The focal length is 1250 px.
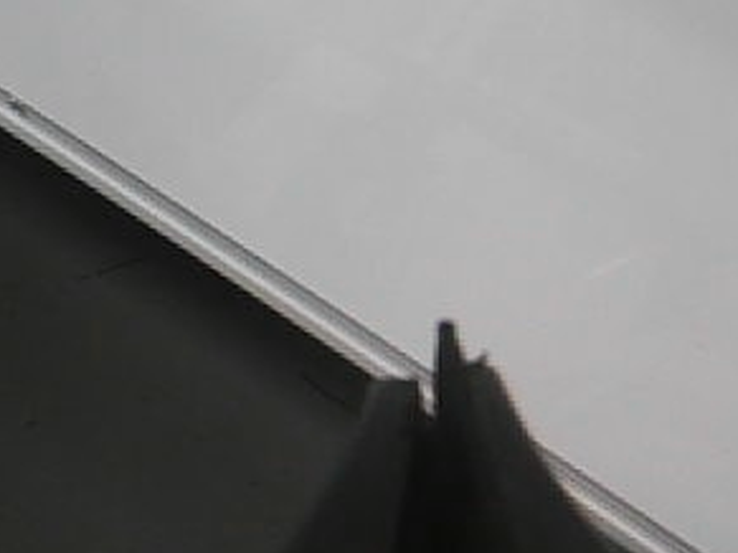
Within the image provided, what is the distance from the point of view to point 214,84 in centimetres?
50.7

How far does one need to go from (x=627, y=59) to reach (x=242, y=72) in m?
0.161

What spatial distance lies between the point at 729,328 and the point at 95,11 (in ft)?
0.937

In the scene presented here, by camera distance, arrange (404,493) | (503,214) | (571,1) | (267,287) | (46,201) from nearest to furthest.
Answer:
(404,493)
(571,1)
(503,214)
(267,287)
(46,201)

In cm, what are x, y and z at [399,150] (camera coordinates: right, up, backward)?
(1.2, 4.8, -47.8)

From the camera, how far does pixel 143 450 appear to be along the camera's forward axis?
1.226 meters

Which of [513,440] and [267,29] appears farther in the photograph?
[267,29]

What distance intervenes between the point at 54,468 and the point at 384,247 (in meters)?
0.799

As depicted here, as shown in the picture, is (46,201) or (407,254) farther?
(46,201)

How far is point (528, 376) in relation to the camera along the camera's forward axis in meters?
0.493

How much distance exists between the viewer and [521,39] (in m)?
0.434

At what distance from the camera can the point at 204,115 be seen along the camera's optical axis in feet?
1.694

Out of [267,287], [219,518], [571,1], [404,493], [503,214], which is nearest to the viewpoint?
[404,493]

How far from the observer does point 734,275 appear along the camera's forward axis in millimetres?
434

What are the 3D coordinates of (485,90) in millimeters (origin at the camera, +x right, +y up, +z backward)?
(42, 68, -449)

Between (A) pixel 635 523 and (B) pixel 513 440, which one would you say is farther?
(A) pixel 635 523

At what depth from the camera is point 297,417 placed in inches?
48.91

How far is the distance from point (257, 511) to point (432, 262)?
29.92 inches

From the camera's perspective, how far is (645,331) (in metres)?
0.459

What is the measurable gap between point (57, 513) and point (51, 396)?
0.363 feet

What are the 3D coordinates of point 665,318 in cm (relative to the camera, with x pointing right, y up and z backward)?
(10.7, -1.5, -45.3)

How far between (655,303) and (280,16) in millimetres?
179

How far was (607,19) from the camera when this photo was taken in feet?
1.364
